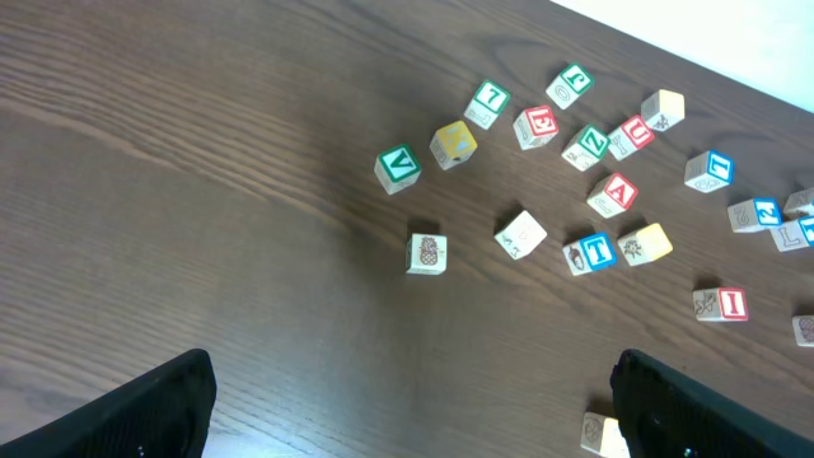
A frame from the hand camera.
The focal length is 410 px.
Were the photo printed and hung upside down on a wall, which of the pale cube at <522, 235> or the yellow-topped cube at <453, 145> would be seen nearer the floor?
the yellow-topped cube

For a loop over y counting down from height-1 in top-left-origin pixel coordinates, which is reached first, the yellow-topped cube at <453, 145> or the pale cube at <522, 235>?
the pale cube

